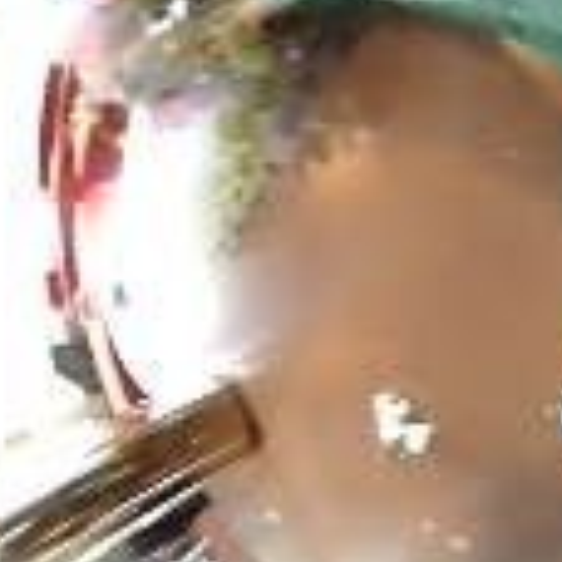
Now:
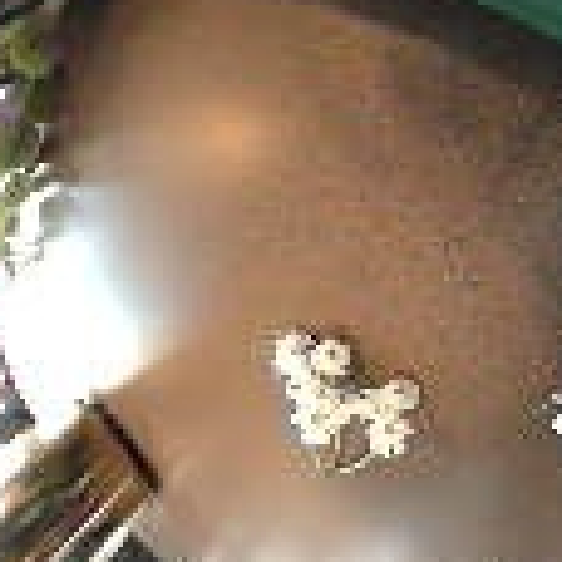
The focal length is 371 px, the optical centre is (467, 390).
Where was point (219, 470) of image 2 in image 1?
[318, 446]
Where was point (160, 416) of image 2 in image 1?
[290, 408]
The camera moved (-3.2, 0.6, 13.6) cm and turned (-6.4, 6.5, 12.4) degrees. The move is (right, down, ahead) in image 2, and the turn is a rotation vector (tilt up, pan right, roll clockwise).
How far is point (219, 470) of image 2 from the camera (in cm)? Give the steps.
Same point in image 1: (318, 446)
Lens distortion: too large to triangulate
Depth: about 15.7 cm
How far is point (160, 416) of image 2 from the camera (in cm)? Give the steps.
Same point in image 1: (290, 408)
Lens distortion: too large to triangulate
Depth: about 15.1 cm
